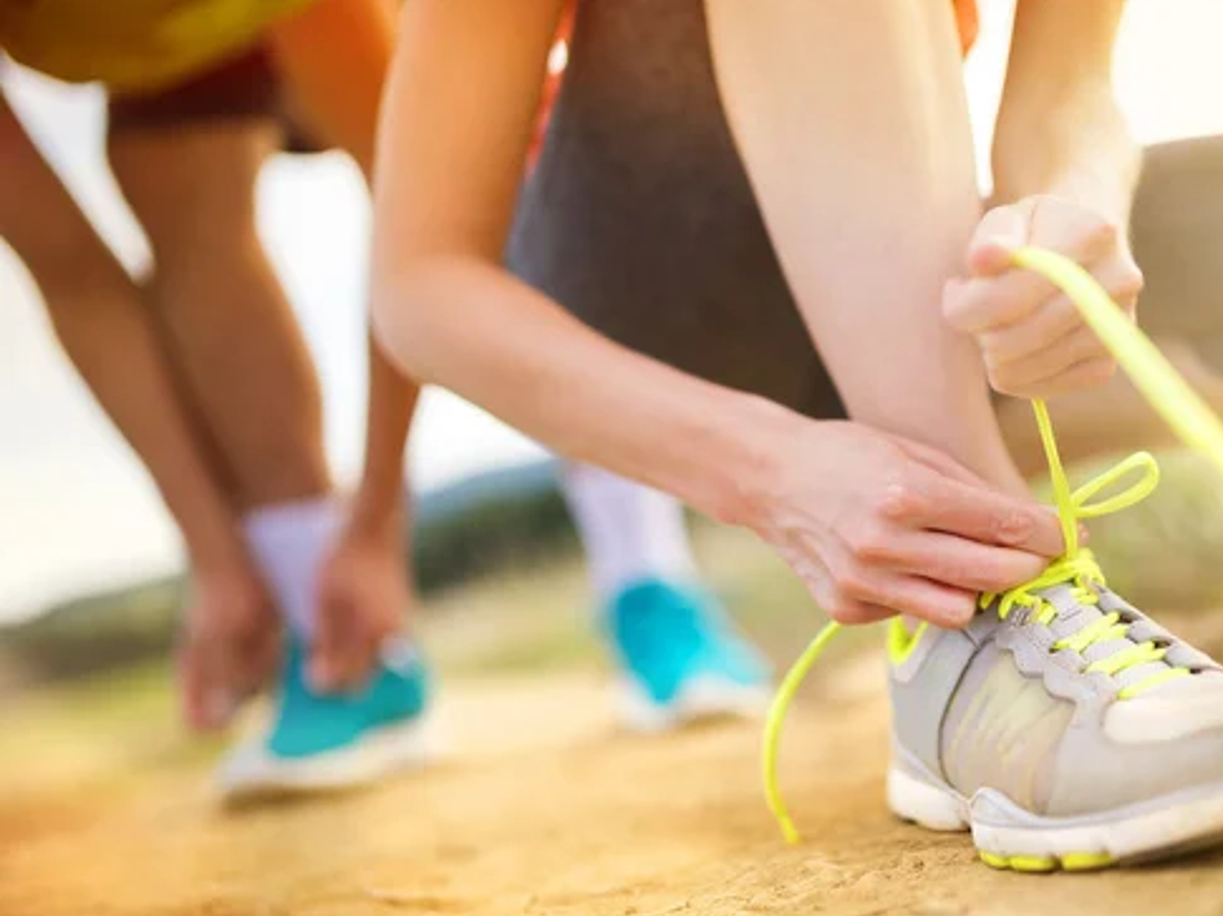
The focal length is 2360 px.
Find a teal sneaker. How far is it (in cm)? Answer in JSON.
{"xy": [336, 733], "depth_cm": 196.2}
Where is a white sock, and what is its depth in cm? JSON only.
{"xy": [293, 553], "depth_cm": 196.3}
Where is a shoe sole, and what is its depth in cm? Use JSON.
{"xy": [1161, 821], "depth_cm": 103.0}
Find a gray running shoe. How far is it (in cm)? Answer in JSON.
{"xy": [1100, 735], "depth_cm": 106.3}
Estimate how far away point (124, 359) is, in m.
1.912
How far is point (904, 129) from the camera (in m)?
1.133
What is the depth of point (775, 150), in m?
1.171
